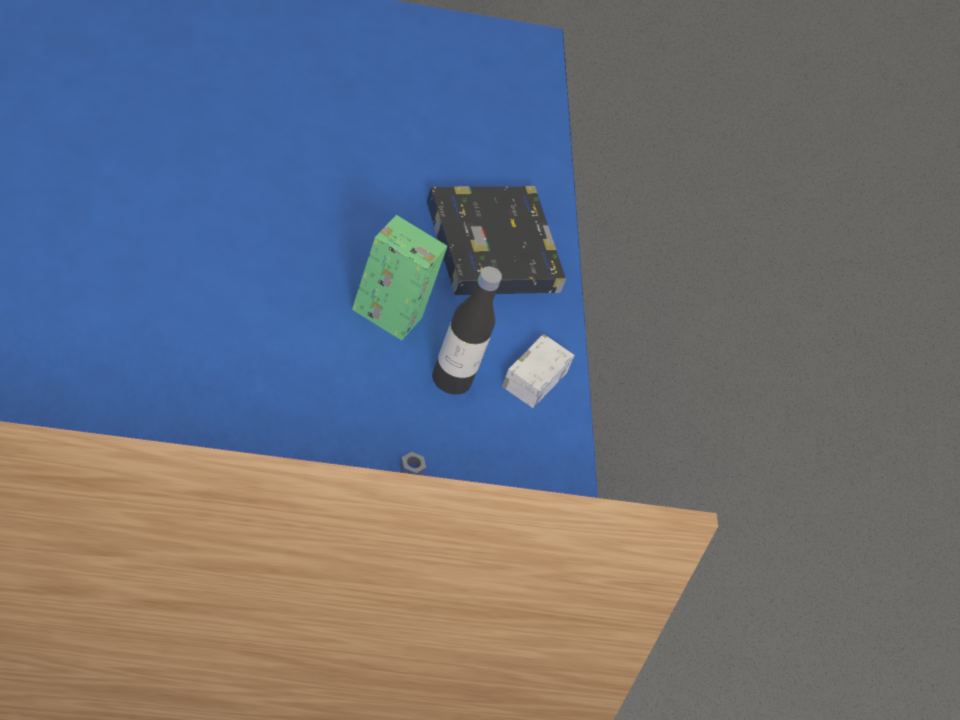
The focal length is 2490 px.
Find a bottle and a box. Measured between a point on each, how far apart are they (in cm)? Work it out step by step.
Bottle: pixel (467, 336), depth: about 351.6 cm
Box: pixel (537, 370), depth: about 362.5 cm
Gap across the image: about 11.2 cm
Depth gap = 362.5 - 351.6 = 10.9 cm
Straight-line distance = sqrt(gap across the image^2 + depth gap^2) = sqrt(11.2^2 + 10.9^2) = 15.6 cm
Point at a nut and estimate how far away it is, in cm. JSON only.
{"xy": [415, 461], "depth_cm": 350.6}
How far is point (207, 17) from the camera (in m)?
3.991
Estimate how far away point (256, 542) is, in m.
3.028
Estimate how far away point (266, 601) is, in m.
3.125
